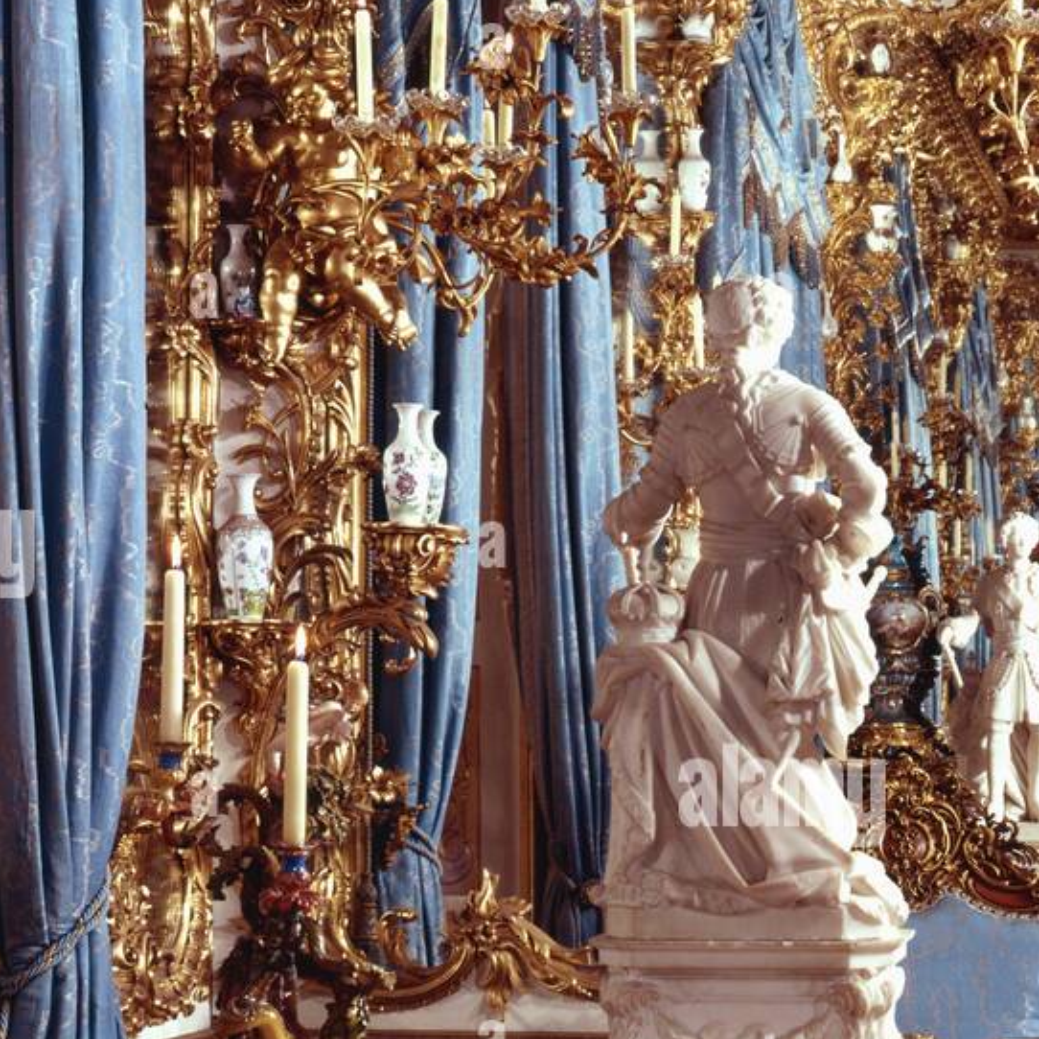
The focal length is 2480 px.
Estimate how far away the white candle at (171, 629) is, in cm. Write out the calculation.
Endpoints: (175, 533), (171, 751)
Physical size ~ 32.3 cm
Size in pixels = sqrt((175 - 171)**2 + (751 - 533)**2) = 218 px
Depth = focal length * physical size / size in pixels = 2480 * 32.3 / 218 = 367.4 cm
